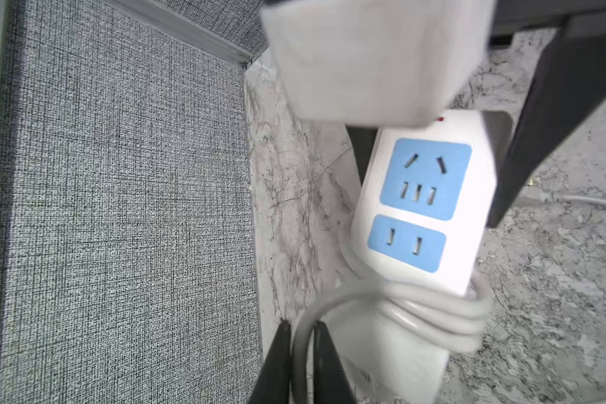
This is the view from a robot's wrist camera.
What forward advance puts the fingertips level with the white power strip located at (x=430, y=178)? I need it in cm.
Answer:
4.0 cm
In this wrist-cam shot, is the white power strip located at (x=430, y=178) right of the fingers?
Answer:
Yes
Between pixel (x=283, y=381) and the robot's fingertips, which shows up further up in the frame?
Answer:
The robot's fingertips
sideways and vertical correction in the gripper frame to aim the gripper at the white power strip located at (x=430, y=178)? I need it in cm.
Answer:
Right 6.1 cm, up 4.6 cm
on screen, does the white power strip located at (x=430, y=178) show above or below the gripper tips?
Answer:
Above
